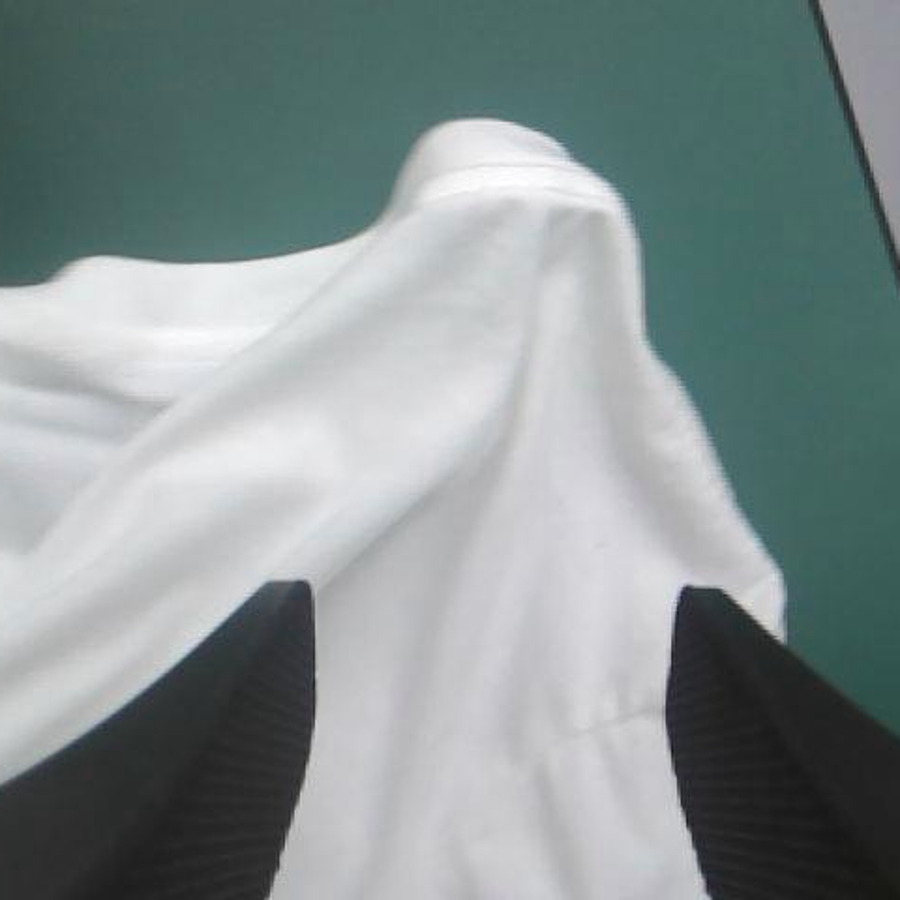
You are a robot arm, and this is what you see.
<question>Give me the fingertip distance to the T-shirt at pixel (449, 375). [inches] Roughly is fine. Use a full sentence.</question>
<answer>From the fingertips, the distance to the T-shirt at pixel (449, 375) comes to 4 in.</answer>
